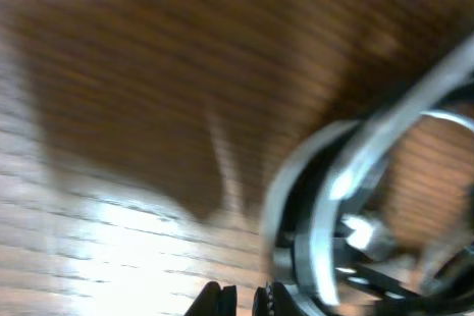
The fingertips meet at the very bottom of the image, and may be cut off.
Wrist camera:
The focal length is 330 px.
Which direction, left or right, aligns the end effector with the blurred coils located at (325, 224)? -> Right for the blurred coils located at (325, 224).
How far ahead of your fingertips is the blurred coils located at (325, 224), counting only the way the gripper faces, in mm? A rough figure will do. -> About 26 millimetres, forward only.
